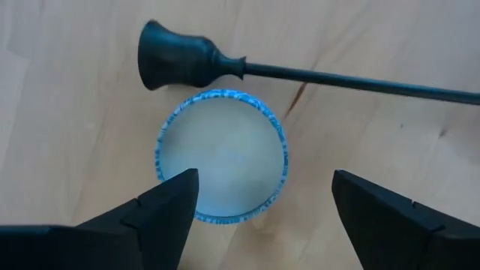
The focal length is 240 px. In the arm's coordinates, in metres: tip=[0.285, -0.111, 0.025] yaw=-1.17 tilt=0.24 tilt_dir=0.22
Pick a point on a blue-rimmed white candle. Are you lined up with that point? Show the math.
Blue-rimmed white candle: at (221, 146)
Spot straight below the gripper: (264, 178)
Error right in the image ≈ -0.020 m
Error up in the image ≈ 0.015 m
Image right, in the arm's axes = (cos(yaw), sin(yaw)) = (cos(-1.17), sin(-1.17)) = (0.390, -0.921)
Image up, in the arm's axes = (-sin(yaw), cos(yaw)) = (0.921, 0.390)
Move = error right × image right + error up × image up = -0.020 × (0.390, -0.921) + 0.015 × (0.921, 0.390) = (0.006, 0.024) m
Target = tip + move = (0.285, -0.111) + (0.006, 0.024) = (0.291, -0.087) m
Length of the move = √(0.006² + 0.024²) = 0.025 m
Lined up (within 0.02 m)? 0.025 ≥ 0.02, so no
